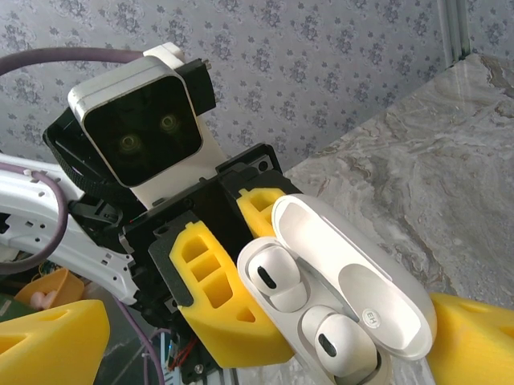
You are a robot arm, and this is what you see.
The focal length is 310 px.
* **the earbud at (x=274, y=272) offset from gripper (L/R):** Right by 0.004 meters.
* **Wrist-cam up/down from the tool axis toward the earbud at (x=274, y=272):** Up.
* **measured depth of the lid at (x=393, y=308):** 0.079 meters.
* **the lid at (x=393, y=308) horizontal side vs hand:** Right.
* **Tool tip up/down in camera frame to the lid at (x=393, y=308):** Up.
